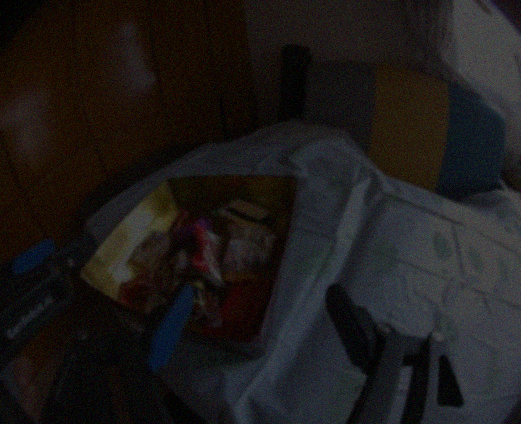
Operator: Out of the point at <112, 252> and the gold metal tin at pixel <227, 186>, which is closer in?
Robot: the point at <112, 252>
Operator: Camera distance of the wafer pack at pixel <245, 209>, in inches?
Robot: about 12.8 inches
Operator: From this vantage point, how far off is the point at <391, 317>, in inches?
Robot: about 6.9 inches
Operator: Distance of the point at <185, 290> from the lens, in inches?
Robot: about 3.9 inches
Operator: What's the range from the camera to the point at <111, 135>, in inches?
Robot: about 26.6 inches
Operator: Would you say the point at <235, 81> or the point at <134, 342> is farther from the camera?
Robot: the point at <235, 81>
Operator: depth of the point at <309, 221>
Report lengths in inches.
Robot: about 12.5 inches
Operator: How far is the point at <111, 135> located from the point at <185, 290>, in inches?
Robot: about 35.8 inches
